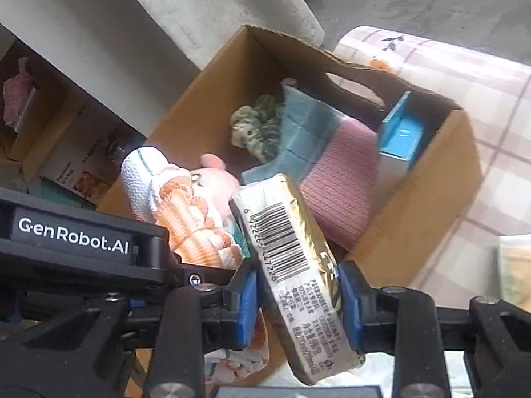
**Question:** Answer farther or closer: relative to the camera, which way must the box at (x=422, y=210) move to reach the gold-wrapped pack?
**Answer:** closer

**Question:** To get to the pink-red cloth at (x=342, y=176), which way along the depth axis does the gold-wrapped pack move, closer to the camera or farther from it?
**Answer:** farther

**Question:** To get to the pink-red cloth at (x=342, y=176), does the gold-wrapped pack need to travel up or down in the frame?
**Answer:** up

